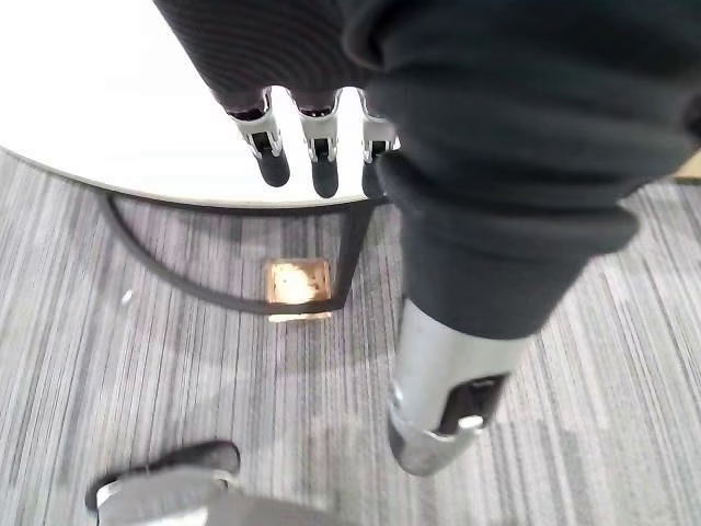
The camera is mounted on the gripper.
Prompt: Which is farther out, point (16, 435) or point (497, 367)? Answer in JSON.
Response: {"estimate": "point (16, 435)"}

Prompt: Which is closer to where the photo was taken from, point (186, 326) or point (436, 266)? Answer in JSON.
Response: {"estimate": "point (436, 266)"}

Prompt: Answer this for the image: point (519, 270) closer to the camera than point (69, 235)? Answer in JSON.
Response: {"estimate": true}

Prompt: What's the distance from my viewpoint to point (171, 248) (cm)? Answer in JSON.
Response: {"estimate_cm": 56.2}

Prompt: What's the 3D distance point (16, 435) to point (186, 326) (cm)? Answer in JSON.
Response: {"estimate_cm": 26.0}

